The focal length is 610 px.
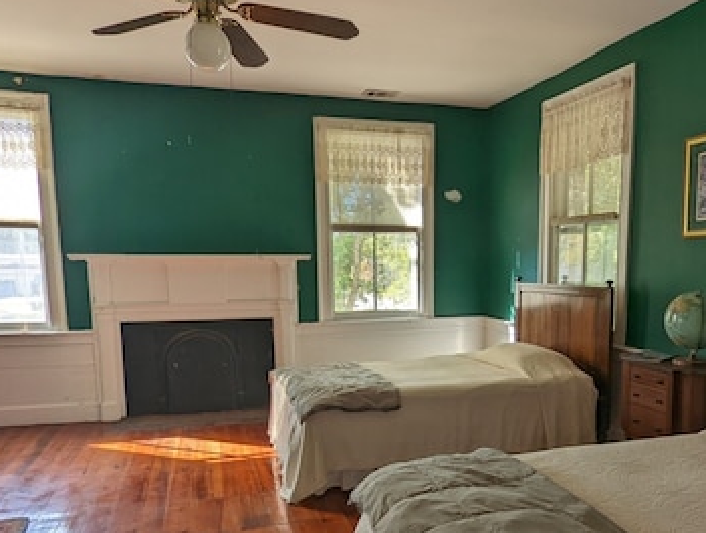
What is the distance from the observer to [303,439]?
10.6ft

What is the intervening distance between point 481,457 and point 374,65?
3270 millimetres

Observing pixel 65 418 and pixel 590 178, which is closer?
pixel 590 178

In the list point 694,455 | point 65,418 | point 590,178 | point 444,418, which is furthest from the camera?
point 65,418

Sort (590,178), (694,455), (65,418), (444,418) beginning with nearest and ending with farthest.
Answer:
(694,455)
(444,418)
(590,178)
(65,418)

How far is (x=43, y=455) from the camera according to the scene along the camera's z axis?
4.23 meters

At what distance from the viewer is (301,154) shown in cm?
545

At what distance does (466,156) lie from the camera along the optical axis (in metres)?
5.74

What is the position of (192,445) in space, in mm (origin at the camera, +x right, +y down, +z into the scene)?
(-1118, 1275, 4331)

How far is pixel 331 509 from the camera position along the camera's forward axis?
10.3ft

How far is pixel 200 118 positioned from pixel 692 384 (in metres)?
4.20

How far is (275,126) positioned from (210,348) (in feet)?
6.38

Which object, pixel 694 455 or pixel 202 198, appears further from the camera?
pixel 202 198

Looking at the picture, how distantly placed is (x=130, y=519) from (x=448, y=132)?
13.5ft

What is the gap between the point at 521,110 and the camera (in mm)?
5162

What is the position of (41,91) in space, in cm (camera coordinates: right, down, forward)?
(-227, -125, 503)

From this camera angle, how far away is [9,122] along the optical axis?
4963 millimetres

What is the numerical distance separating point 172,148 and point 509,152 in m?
2.80

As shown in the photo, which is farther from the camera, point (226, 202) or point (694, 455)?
point (226, 202)

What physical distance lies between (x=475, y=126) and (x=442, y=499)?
15.1 ft

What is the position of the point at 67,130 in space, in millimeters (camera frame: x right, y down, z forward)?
(-2124, -987, 5085)

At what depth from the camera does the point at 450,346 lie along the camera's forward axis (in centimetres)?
573

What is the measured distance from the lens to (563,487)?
177 cm
